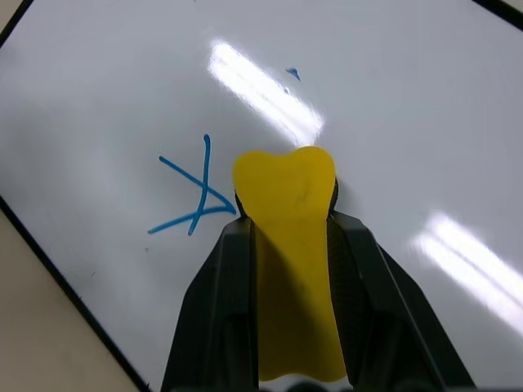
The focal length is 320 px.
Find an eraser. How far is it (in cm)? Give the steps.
Pixel: (289, 246)
Edge pixels: (282, 154), (303, 374)
Size in pixels = √((303 − 282)² + (374 − 154)²) = 221 px
Real size ≈ 6.3 cm
Depth = focal length × real size ÷ size in pixels = 320 × 6.3 ÷ 221 = 9.1 cm
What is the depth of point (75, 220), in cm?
14.9
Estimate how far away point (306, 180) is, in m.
0.10
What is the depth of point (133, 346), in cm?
14.0
